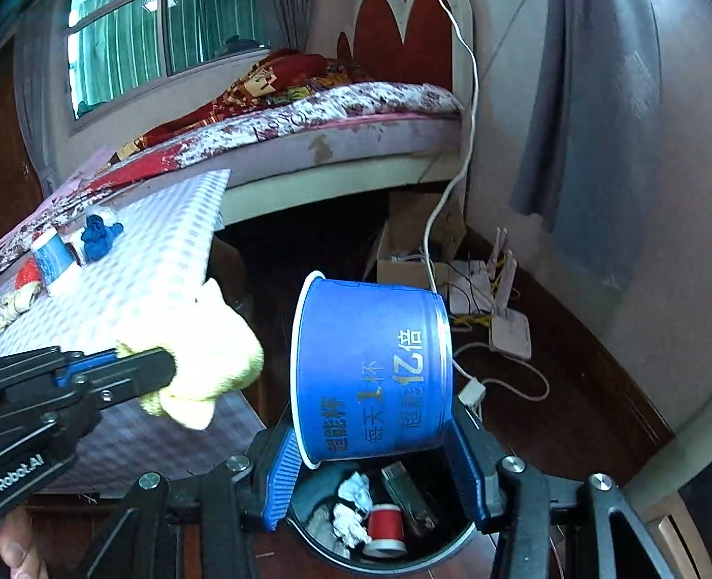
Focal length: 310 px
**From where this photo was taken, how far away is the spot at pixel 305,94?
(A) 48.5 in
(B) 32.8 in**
(A)

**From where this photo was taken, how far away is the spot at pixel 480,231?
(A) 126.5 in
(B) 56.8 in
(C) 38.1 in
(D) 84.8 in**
(C)

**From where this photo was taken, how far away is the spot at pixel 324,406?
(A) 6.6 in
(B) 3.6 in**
(B)

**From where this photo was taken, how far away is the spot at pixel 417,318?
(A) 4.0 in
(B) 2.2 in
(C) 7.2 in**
(A)

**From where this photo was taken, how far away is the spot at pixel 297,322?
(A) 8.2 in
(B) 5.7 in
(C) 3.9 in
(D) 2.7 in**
(C)

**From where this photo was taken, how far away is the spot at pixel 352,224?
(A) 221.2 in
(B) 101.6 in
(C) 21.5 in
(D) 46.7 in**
(D)

